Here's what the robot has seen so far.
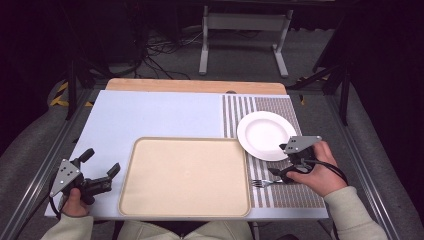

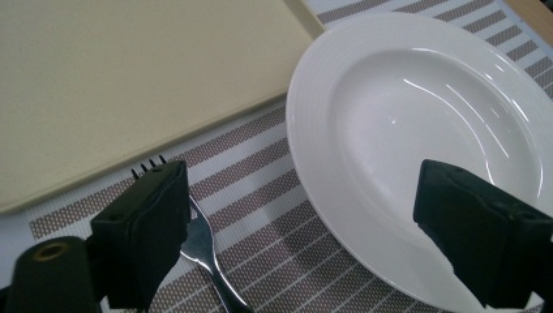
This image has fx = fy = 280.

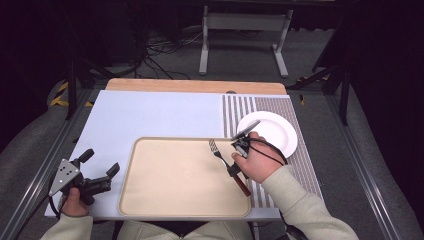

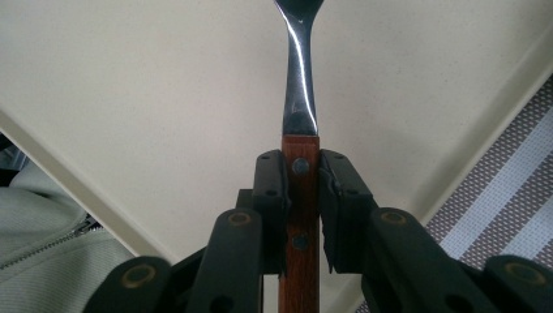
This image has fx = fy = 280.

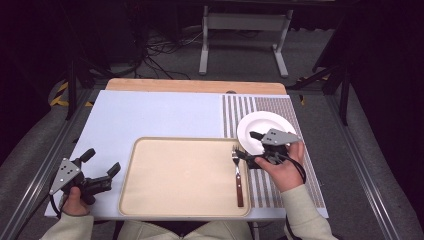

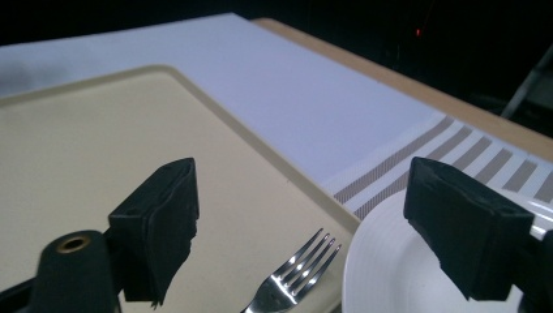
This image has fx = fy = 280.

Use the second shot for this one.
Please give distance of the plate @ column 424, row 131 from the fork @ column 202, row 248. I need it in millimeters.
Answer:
184 millimeters.
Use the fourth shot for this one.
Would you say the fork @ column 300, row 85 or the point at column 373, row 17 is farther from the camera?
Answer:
The point at column 373, row 17.
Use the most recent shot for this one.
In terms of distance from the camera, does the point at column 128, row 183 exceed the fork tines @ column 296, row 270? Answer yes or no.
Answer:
Yes.
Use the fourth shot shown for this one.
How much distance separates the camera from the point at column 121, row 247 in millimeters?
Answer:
241 millimeters.
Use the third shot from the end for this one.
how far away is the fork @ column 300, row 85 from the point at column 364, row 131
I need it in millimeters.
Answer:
70 millimeters.
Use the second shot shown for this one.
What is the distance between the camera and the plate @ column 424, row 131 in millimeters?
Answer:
221 millimeters.
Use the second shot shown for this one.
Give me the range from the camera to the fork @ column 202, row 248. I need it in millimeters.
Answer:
166 millimeters.
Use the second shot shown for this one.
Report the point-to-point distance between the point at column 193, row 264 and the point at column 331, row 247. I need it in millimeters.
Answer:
85 millimeters.
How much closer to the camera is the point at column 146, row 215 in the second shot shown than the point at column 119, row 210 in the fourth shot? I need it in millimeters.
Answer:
132 millimeters.
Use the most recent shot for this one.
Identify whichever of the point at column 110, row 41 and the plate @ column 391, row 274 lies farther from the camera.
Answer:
The point at column 110, row 41.
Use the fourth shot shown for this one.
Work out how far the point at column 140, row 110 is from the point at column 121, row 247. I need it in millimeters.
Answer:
125 millimeters.
